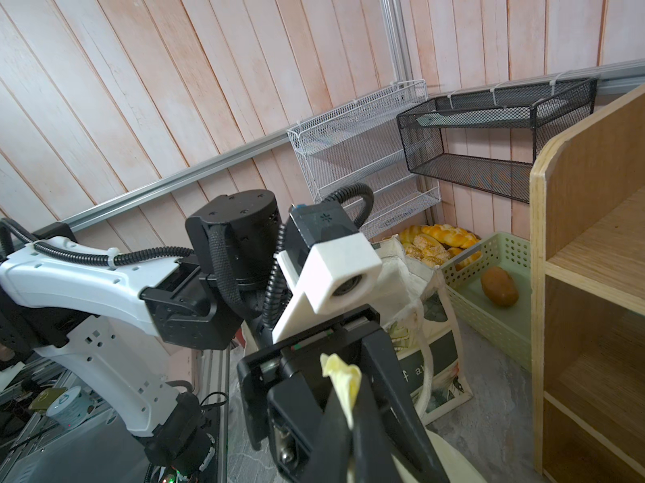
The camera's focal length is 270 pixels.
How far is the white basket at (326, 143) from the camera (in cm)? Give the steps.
True size ≈ 31.5 cm
Edges: (353, 101), (401, 221)
Size in pixels = √((401 − 353)² + (221 − 101)²) = 129 px
Depth = focal length × true size ÷ size in pixels = 270 × 31.5 ÷ 129 = 65.9 cm
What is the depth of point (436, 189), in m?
0.760
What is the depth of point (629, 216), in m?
0.209
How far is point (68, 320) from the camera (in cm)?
33.3
